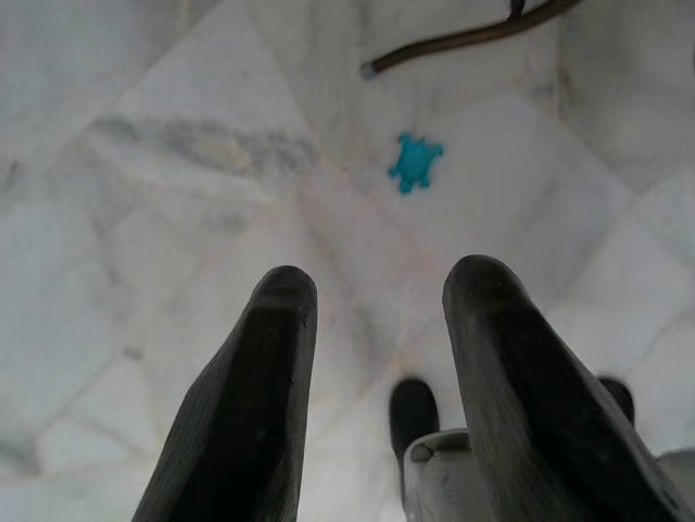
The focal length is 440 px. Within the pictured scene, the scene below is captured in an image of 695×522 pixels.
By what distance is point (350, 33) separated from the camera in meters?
0.722

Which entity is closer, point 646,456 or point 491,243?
point 646,456

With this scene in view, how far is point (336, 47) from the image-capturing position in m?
0.721

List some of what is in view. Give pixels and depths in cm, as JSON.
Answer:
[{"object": "pale marble floor", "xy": [163, 163], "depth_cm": 72.9}, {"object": "small blue scrap", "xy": [416, 163], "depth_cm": 68.3}]

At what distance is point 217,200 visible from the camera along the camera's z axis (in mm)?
707

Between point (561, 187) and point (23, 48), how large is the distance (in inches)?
39.68

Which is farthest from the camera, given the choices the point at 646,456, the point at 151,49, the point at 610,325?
the point at 151,49

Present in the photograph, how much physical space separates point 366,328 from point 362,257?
0.355 ft

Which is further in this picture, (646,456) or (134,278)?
(134,278)

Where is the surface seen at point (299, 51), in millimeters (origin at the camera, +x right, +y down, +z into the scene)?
(-84, -346, 728)

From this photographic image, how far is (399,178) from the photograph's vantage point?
2.247 feet

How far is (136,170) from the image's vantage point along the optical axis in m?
0.736

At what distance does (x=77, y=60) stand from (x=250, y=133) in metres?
0.401

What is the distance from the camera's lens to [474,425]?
8.2cm

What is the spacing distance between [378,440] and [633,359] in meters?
0.388

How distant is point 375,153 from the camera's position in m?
0.693

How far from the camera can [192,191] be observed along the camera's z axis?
28.09 inches

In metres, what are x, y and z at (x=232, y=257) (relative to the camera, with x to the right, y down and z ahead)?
(-0.183, -0.006, 0.693)
